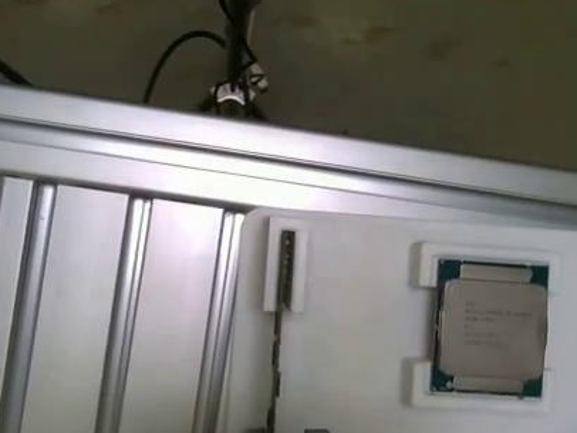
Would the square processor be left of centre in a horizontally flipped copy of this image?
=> Yes.
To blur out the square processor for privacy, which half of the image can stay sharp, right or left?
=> Left.
